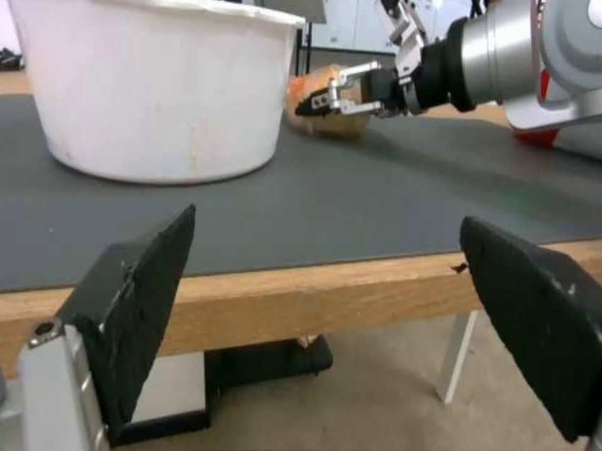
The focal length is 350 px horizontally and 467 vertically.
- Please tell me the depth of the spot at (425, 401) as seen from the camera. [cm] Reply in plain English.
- It's about 124.7 centimetres away.
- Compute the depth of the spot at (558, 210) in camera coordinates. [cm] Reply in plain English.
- The spot at (558, 210) sits about 30.2 centimetres away.
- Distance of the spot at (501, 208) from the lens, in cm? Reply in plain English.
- I'd estimate 28.8 centimetres.
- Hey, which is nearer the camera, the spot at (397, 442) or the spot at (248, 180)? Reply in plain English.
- Pretty sure it's the spot at (248, 180).
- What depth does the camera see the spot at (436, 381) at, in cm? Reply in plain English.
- Close to 132.5 centimetres.
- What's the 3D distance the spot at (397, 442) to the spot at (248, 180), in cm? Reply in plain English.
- Best guess: 105.9 centimetres.
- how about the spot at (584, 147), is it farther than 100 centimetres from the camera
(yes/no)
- No.
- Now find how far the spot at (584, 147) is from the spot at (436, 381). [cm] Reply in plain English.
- That's roughly 101.3 centimetres.
